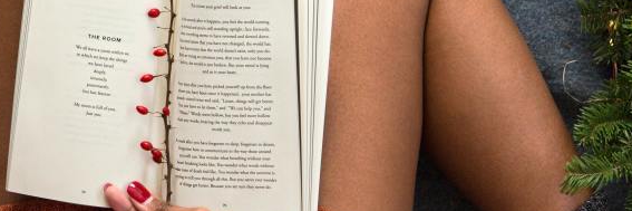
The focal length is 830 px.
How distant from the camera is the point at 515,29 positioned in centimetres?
106

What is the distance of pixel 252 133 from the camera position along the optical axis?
35.6 inches

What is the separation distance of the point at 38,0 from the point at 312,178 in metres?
0.35

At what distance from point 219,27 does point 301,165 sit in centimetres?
17

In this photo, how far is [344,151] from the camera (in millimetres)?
933

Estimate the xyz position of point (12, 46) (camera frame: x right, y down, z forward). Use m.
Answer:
(-0.33, -0.06, 0.88)

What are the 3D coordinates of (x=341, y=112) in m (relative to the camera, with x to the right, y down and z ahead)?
(0.03, 0.01, 0.94)

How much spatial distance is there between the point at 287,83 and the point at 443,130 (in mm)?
238

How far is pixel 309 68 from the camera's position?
0.90m

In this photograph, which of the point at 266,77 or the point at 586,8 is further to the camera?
the point at 586,8

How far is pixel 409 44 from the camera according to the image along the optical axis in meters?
0.98

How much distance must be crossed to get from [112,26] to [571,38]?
66cm

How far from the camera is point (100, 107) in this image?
0.89 metres

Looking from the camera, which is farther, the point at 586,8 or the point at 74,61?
the point at 586,8

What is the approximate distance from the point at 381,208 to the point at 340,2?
0.23 meters

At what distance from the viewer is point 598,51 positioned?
41.8 inches

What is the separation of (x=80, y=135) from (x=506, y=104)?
494 mm

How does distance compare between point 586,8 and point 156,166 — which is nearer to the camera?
point 156,166

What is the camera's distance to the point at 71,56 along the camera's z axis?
88cm

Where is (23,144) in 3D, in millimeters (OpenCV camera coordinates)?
(-316, 43, 874)

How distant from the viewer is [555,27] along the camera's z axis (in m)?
1.21
